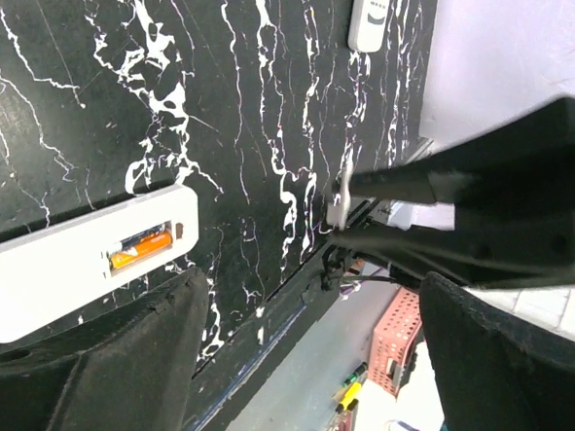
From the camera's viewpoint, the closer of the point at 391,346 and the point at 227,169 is the point at 227,169.
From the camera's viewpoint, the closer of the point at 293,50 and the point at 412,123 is the point at 293,50.
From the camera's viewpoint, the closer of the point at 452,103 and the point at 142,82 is the point at 142,82.
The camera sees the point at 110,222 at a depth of 24 cm.
